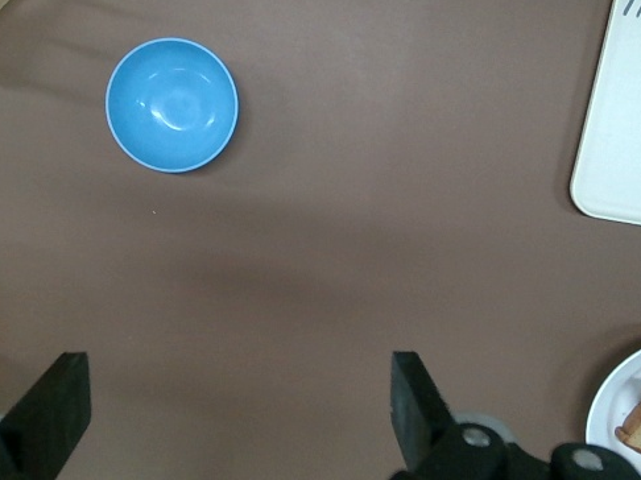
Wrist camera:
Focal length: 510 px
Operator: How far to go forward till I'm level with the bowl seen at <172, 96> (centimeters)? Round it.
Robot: 40 cm
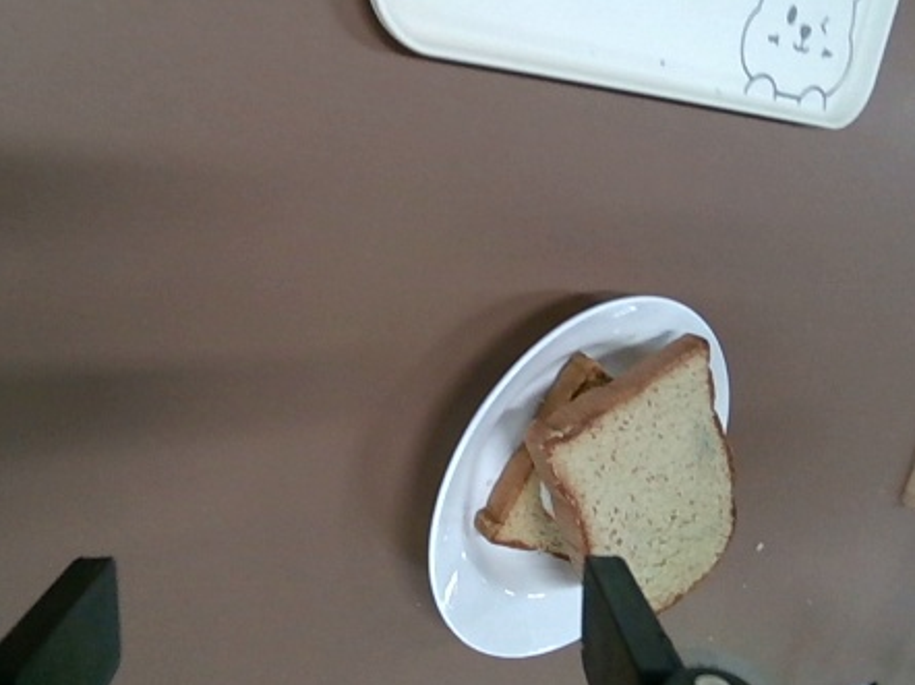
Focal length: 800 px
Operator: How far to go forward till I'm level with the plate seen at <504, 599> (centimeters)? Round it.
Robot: 28 cm
